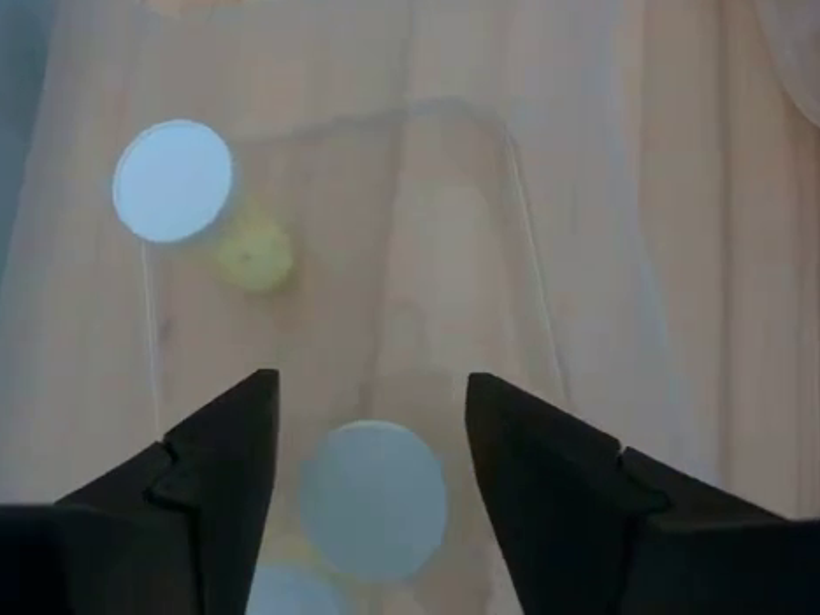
What distance is the white cap near (174, 174) from the robot's fingertips?
Answer: 5.7 cm
